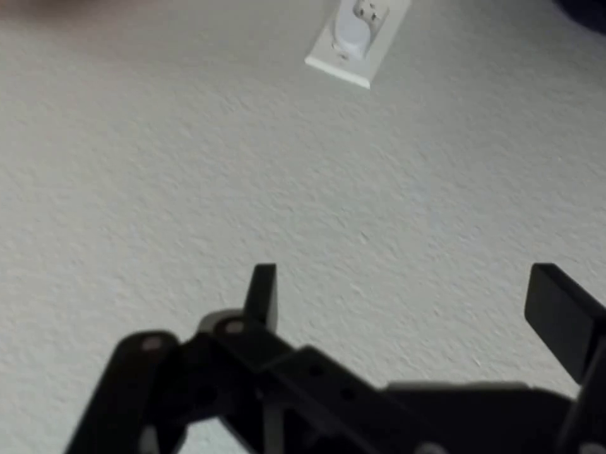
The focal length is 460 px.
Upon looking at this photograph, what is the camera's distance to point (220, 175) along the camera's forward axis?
0.397 meters

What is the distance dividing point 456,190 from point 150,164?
0.262 meters

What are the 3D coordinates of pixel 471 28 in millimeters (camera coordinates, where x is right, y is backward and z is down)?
(164, -449, -194)

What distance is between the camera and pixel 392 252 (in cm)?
36.8

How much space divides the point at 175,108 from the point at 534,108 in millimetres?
325

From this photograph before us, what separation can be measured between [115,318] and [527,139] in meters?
0.373

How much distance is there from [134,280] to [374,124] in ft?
0.791

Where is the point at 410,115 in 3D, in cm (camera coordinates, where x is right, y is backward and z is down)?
(9.6, -41.2, -10.0)

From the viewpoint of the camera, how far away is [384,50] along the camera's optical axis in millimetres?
437

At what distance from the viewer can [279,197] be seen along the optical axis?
38.8 cm

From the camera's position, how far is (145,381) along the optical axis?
0.095 meters

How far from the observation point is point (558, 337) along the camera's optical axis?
137mm

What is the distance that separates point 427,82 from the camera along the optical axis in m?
0.425

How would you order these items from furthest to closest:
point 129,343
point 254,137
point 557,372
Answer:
point 254,137 → point 557,372 → point 129,343

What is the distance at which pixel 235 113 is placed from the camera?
16.53 inches

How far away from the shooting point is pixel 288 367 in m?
0.092

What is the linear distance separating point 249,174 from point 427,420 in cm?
32.8

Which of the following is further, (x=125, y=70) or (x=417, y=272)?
(x=125, y=70)

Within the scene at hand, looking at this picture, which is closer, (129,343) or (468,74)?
(129,343)

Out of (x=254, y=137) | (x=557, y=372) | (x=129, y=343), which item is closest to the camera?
(x=129, y=343)

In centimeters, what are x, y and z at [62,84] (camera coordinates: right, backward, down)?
(-22.4, -43.9, -13.3)

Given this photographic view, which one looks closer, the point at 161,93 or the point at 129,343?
the point at 129,343

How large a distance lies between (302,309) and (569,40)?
0.367 metres
